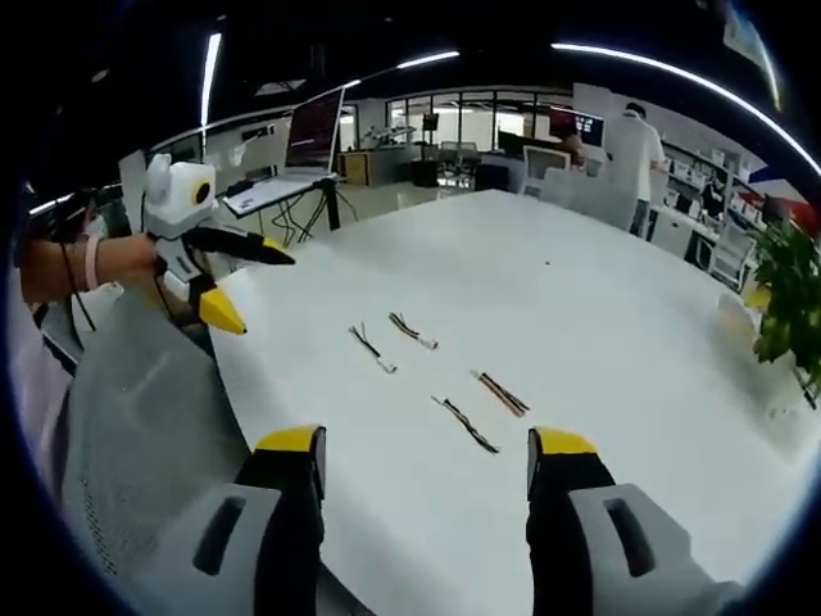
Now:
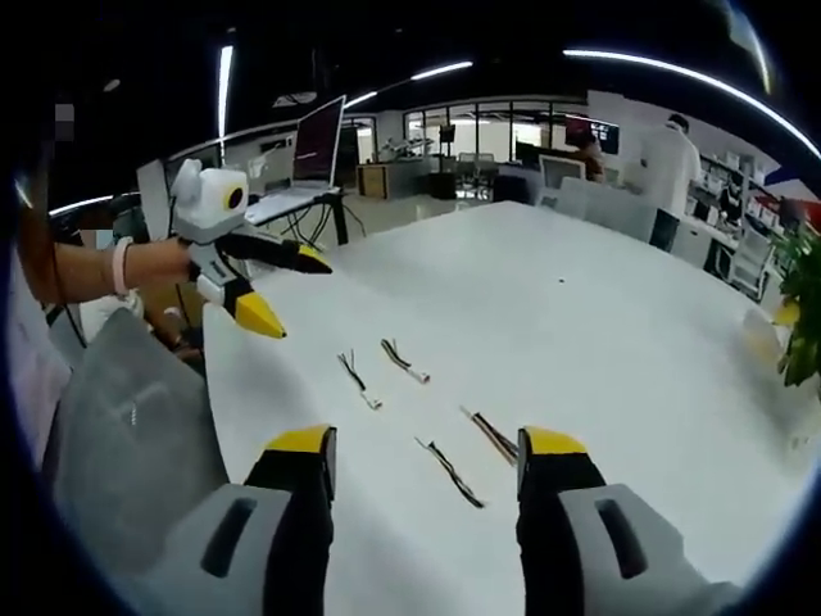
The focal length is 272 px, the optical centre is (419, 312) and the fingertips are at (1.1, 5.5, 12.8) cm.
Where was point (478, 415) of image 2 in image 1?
[485, 375]
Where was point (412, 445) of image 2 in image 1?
[427, 402]
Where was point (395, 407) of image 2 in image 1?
[409, 370]
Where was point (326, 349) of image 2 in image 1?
[336, 322]
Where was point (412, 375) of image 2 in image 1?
[422, 342]
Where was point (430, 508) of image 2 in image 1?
[450, 456]
